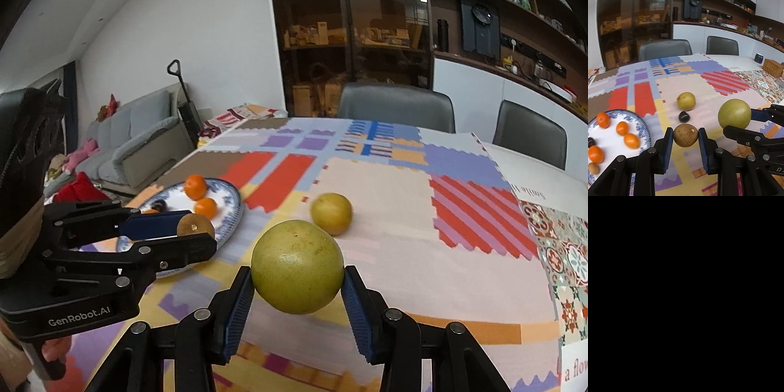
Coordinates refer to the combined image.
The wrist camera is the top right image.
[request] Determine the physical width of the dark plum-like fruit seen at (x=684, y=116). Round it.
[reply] 0.03 metres.
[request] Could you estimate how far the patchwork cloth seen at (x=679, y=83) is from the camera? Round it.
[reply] 0.39 metres.
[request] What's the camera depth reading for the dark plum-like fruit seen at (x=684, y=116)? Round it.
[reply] 0.25 metres.
